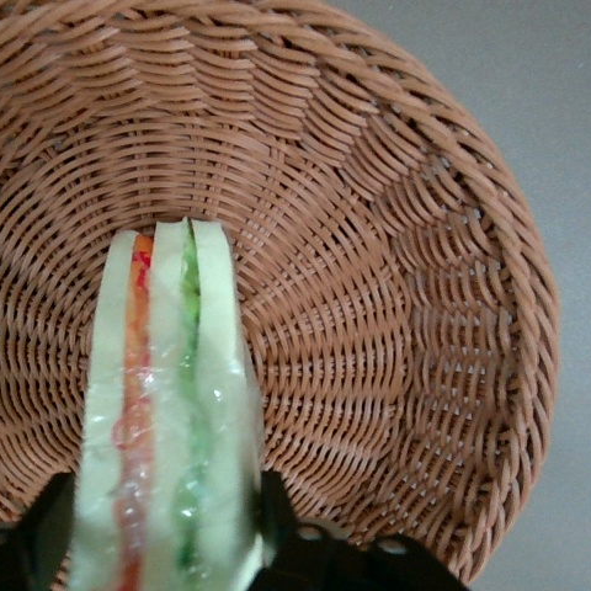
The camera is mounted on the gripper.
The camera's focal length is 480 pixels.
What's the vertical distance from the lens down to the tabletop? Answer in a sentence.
It's 21.6 centimetres up.
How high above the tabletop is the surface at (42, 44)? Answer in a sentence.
Its height is 4.5 centimetres.
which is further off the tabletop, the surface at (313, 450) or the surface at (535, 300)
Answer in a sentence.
It's the surface at (535, 300).
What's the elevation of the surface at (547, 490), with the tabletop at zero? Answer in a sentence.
Its height is 0.0 centimetres.
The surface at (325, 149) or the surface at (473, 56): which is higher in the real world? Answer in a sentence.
The surface at (325, 149) is higher.
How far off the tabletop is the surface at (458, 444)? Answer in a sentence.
It's 3.9 centimetres up.
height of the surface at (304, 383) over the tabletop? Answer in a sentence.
It's 1.7 centimetres up.
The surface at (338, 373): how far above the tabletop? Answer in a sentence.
Its height is 1.6 centimetres.
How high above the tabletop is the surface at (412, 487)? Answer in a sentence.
Its height is 3.0 centimetres.
